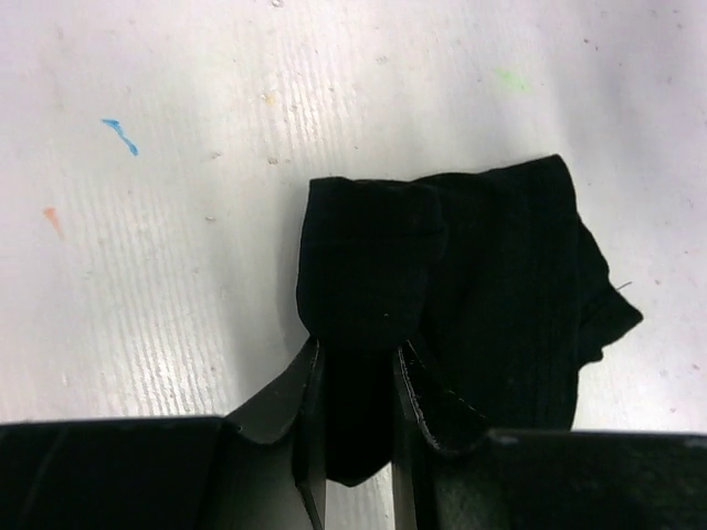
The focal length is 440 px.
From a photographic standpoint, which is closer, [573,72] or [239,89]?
[239,89]

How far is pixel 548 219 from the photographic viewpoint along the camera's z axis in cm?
18.3

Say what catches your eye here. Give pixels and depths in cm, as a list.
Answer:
- black underwear [486,276]: 17.2 cm

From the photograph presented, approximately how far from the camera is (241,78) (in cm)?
16.5

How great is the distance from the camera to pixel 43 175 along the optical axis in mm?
148

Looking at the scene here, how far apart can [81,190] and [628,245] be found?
0.228 metres

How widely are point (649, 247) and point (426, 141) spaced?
0.390ft

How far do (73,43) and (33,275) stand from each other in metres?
0.083

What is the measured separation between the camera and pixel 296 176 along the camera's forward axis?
0.168 meters

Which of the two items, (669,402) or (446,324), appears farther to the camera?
(669,402)

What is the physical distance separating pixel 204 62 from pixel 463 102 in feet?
0.347

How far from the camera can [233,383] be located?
0.157 m

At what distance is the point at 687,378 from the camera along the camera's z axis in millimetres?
203

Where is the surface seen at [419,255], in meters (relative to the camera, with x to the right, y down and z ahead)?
(0.019, -0.006, 0.147)

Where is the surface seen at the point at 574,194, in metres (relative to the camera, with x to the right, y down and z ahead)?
(0.094, -0.034, 0.191)

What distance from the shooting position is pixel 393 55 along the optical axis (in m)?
0.180

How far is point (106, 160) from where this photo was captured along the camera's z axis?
15.3 centimetres

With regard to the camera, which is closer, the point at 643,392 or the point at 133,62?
the point at 133,62
